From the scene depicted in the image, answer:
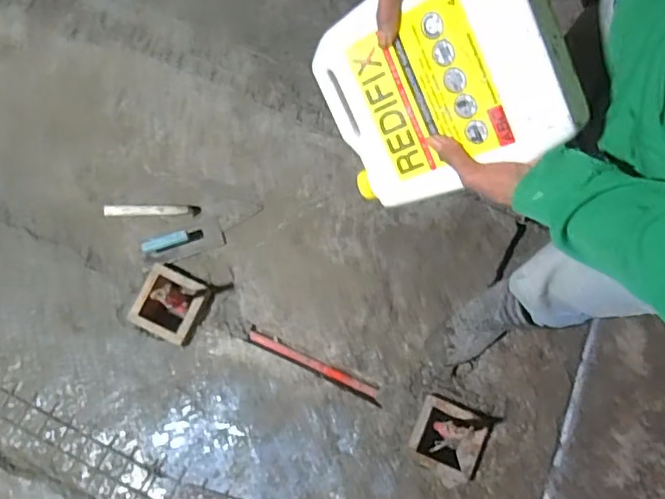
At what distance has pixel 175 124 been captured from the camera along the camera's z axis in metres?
1.542

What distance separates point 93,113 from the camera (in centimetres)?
152.8

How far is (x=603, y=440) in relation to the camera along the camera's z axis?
131.4 cm

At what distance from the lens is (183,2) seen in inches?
61.86

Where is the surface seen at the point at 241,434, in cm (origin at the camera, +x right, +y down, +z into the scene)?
(-21.6, 43.9, 131.0)

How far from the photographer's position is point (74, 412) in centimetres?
132.9

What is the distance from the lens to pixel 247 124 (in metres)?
1.544

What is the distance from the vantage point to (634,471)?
1288 mm

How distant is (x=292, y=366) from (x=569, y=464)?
69.5 centimetres

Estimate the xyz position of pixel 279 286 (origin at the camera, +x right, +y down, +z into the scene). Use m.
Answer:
(-0.136, 0.096, 1.414)

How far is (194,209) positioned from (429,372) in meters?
0.738

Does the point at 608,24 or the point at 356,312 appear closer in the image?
the point at 608,24

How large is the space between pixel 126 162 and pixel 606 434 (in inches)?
55.15

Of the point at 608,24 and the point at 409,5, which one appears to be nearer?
the point at 409,5

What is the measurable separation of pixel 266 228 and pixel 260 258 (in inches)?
3.35

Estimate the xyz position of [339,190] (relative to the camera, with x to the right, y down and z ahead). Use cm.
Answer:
(1.9, -15.9, 148.3)

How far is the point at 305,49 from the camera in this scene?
1547 millimetres

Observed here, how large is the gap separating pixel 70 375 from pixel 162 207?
470 mm

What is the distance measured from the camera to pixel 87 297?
4.670 feet

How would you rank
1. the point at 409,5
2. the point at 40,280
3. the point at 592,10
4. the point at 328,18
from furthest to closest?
the point at 328,18, the point at 40,280, the point at 592,10, the point at 409,5

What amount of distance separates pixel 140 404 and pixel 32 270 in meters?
0.465

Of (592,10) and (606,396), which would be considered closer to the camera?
(592,10)

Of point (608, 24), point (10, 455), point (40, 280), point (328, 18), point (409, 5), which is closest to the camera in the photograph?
point (409, 5)
